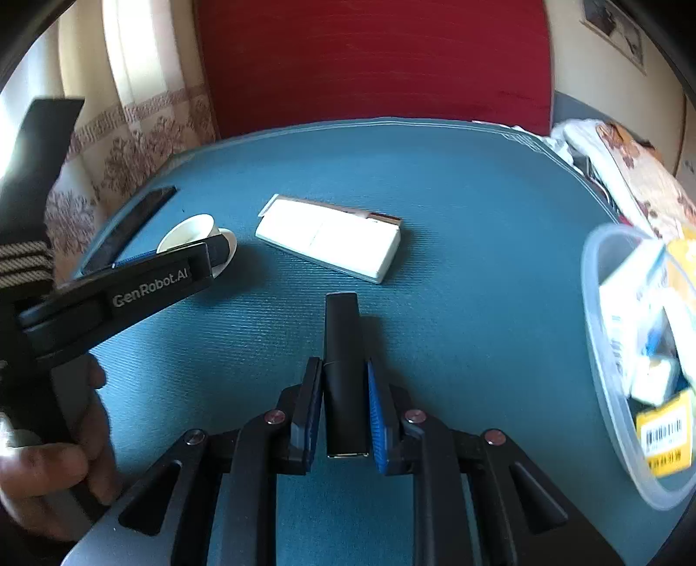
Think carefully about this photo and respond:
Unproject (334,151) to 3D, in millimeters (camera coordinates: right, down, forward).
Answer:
(-10, -191, 312)

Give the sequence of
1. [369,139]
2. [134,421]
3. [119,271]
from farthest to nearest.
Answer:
[369,139], [134,421], [119,271]

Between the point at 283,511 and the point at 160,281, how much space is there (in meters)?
0.111

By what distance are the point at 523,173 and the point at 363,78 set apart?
93.9 cm

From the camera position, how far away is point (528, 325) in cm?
13.5

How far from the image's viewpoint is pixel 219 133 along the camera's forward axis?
94.2 centimetres

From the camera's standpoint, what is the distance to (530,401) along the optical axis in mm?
108

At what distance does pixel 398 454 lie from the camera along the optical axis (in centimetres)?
6.4

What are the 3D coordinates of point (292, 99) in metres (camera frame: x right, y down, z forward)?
(-0.203, -0.822, 0.873)

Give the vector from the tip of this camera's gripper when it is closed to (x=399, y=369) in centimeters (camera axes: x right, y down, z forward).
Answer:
(2.8, 0.0, 0.2)

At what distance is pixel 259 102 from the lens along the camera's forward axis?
0.867m

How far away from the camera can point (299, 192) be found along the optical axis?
0.249 meters

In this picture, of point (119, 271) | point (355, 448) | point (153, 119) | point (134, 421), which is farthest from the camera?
point (153, 119)

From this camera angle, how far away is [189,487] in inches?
1.74

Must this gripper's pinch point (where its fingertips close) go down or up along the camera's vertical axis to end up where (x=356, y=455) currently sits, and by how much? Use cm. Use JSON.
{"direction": "down", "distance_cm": 2.2}

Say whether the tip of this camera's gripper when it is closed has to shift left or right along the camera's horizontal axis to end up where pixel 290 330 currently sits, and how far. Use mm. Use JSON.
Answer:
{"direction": "left", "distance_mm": 31}

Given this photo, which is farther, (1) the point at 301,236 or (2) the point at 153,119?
(2) the point at 153,119

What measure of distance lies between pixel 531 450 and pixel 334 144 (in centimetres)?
38.9

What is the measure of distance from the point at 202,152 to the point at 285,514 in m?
0.556

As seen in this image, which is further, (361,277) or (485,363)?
(361,277)

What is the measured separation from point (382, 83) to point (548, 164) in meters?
0.893

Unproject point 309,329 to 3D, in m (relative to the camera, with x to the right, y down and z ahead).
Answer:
(-0.019, 0.018, 0.151)

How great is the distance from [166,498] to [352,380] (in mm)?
83

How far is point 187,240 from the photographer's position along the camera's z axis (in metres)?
0.176

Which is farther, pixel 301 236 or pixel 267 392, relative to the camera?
pixel 301 236

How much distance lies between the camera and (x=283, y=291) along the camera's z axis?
171 mm

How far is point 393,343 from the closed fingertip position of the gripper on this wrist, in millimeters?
31
